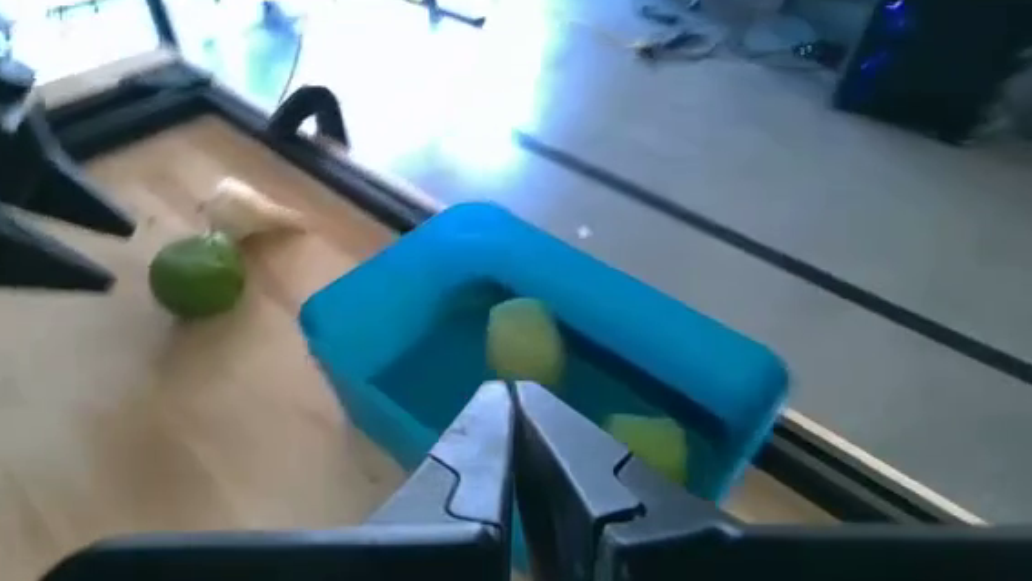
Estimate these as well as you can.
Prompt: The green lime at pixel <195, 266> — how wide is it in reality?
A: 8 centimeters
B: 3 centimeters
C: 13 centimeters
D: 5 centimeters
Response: D

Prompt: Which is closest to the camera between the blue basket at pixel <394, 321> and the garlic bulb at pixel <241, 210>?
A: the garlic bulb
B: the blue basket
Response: B

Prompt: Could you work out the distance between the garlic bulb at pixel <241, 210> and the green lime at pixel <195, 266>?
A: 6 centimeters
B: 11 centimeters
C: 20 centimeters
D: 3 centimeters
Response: A

